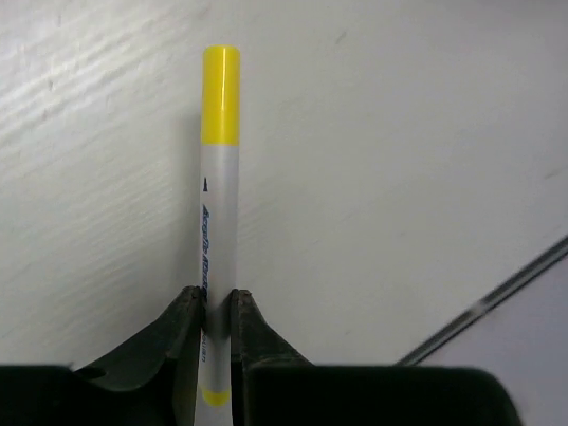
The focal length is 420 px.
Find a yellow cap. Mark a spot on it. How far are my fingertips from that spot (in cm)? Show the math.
Where the fingertips would meet: at (217, 298), depth ~ 14.9 cm
Yellow cap: at (220, 128), depth ~ 13.3 cm
Ahead = object depth - fingertip depth = 13.3 - 14.9 = -1.6 cm
Right of the fingertips ~ 0.2 cm
Down from the fingertips ~ -5.6 cm
Total distance = sqrt(ahead**2 + right**2 + down**2) = sqrt((-1.6)**2 + 0.2**2 + (-5.6)**2) = 5.8 cm
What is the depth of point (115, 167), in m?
0.176
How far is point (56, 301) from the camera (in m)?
0.180
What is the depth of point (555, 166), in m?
0.246
